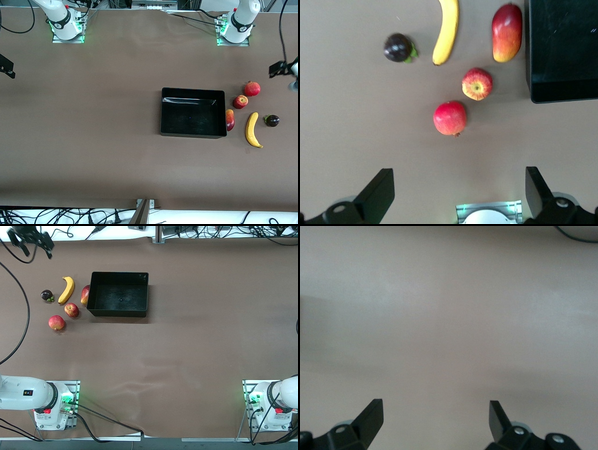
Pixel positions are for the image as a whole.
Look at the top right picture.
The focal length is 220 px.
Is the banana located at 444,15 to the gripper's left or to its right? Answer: left
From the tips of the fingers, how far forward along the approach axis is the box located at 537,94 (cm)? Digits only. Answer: 31.4
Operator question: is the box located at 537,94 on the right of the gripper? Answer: yes
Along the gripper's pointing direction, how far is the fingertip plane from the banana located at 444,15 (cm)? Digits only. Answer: 31.3
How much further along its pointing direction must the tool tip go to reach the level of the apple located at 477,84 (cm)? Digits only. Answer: 32.2
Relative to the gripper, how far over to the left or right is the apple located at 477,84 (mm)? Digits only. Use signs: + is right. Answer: 14
